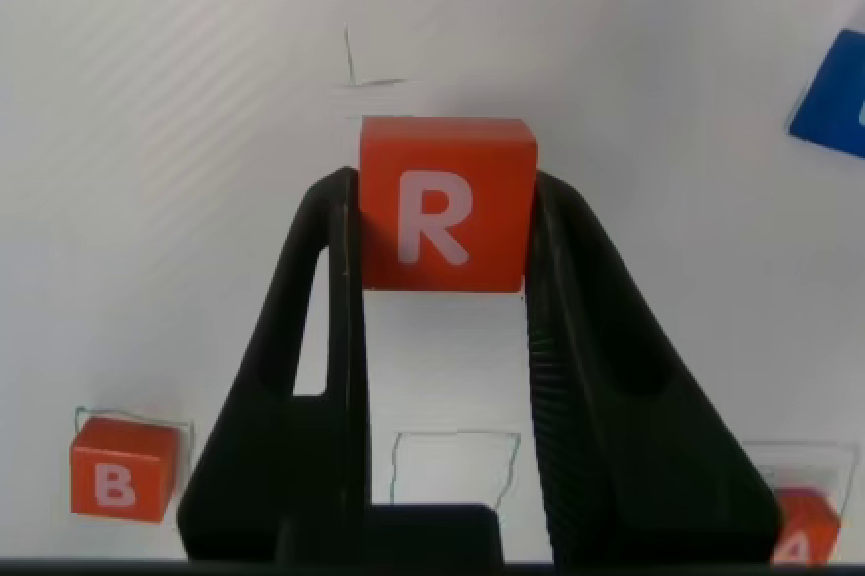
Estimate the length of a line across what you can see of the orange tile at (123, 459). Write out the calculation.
Real size ≈ 3.2 cm
Edge pixels: (116, 515), (128, 421)
Size in the image = sqrt((128 - 116)^2 + (515 - 421)^2) = 95 px
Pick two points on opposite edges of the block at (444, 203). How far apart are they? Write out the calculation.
Real size ≈ 2.9 cm
Edge pixels: (361, 202), (531, 206)
Size in the image = sqrt((531 - 361)^2 + (206 - 202)^2) = 170 px
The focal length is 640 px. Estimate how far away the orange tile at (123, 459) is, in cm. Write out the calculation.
Depth = focal length * real size / size in the image = 640 * 3.2 / 95 = 21.6 cm
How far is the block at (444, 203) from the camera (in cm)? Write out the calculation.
Depth = focal length * real size / size in the image = 640 * 2.9 / 170 = 10.9 cm
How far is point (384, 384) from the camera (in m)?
0.211
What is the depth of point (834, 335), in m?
0.206
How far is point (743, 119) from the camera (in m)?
0.178
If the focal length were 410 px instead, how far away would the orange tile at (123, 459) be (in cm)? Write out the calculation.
Depth = focal length * real size / size in the image = 410 * 3.2 / 95 = 13.8 cm
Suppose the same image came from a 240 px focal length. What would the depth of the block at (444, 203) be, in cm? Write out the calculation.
Depth = focal length * real size / size in the image = 240 * 2.9 / 170 = 4.1 cm
